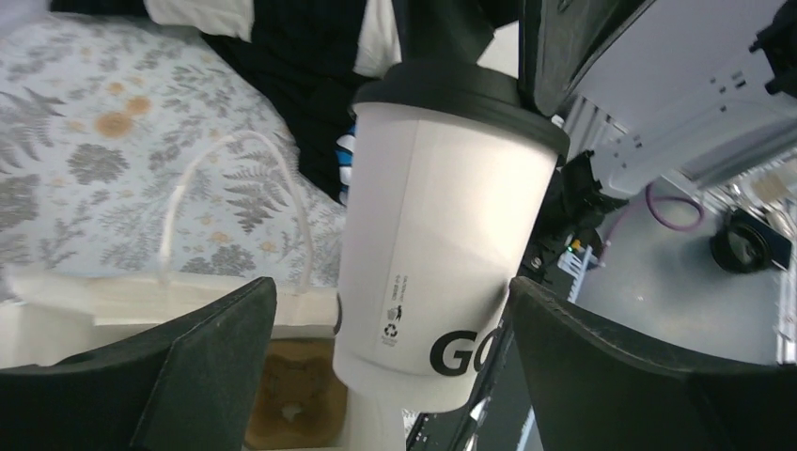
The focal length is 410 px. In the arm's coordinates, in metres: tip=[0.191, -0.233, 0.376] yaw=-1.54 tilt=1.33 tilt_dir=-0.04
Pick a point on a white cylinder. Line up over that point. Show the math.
White cylinder: at (449, 180)
Spot straight below the gripper: (394, 280)
Offset right in the image ≈ 0.009 m
Offset up in the image ≈ 0.025 m
Image right, in the arm's axes = (cos(yaw), sin(yaw)) = (cos(-1.54), sin(-1.54)) = (0.031, -1.000)
Image up, in the arm's axes = (-sin(yaw), cos(yaw)) = (1.000, 0.031)
Move = offset right × image right + offset up × image up = 0.009 × (0.031, -1.000) + 0.025 × (1.000, 0.031) = (0.025, -0.008) m
Goal = tip + move = (0.191, -0.233) + (0.025, -0.008) = (0.216, -0.241) m
Length of the move = √(0.025² + (-0.008)²) = 0.026 m
Lined up before moving (within 0.02 m)? 0.026 ≥ 0.02, so no
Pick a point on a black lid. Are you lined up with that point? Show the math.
Black lid: at (463, 89)
Spot straight below the gripper: (394, 280)
Offset right in the image ≈ 0.009 m
Offset up in the image ≈ 0.050 m
Image right, in the arm's axes = (cos(yaw), sin(yaw)) = (cos(-1.54), sin(-1.54)) = (0.031, -1.000)
Image up, in the arm's axes = (-sin(yaw), cos(yaw)) = (1.000, 0.031)
Move = offset right × image right + offset up × image up = 0.009 × (0.031, -1.000) + 0.050 × (1.000, 0.031) = (0.050, -0.007) m
Goal = tip + move = (0.191, -0.233) + (0.050, -0.007) = (0.241, -0.240) m
Length of the move = √(0.050² + (-0.007)²) = 0.050 m
Lined up (within 0.02 m)? 0.050 ≥ 0.02, so no
